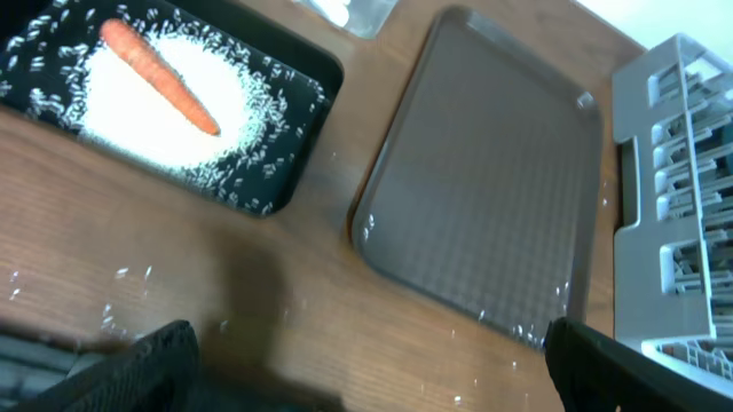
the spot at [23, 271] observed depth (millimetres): 265
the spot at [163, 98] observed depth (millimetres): 332
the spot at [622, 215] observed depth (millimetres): 527
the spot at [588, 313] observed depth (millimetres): 450
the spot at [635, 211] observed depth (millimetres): 505
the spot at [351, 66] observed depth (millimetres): 427
